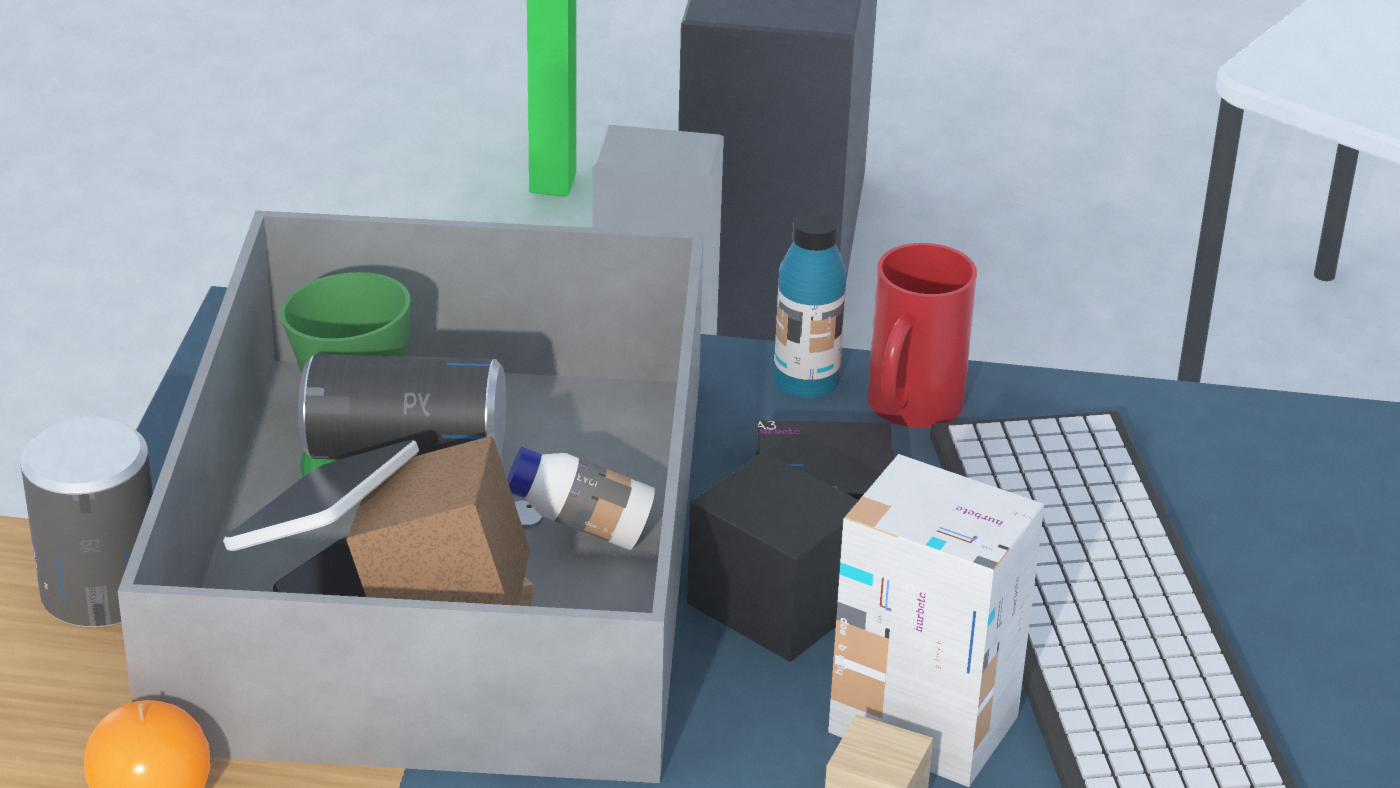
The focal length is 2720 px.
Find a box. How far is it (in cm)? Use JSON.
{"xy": [935, 611], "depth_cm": 149.9}
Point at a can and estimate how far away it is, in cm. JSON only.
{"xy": [398, 403], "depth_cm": 167.7}
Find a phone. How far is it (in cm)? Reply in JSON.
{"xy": [321, 496], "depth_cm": 154.5}
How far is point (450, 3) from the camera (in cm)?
418.2
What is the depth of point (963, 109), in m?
3.953
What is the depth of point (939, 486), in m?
1.523
